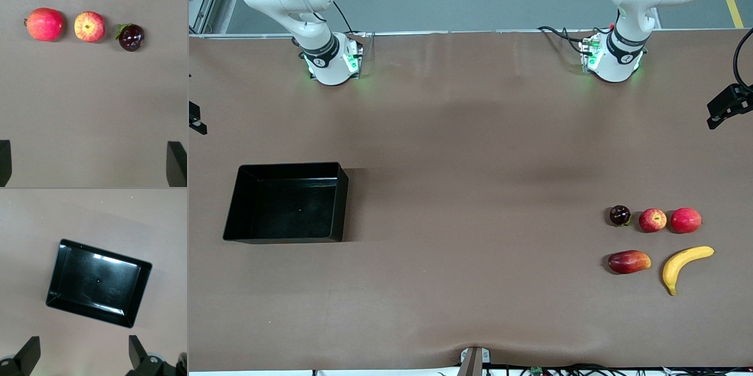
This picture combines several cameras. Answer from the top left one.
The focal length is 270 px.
Looking at the picture, what's the actual width of the apple at column 89, row 26, in cm? Tell me briefly. -> 6.6 cm, roughly.
Tell me the distance from the viewpoint to the apple at column 89, row 26. In cm, please. Tell me briefly. -> Looks like 57.0 cm.
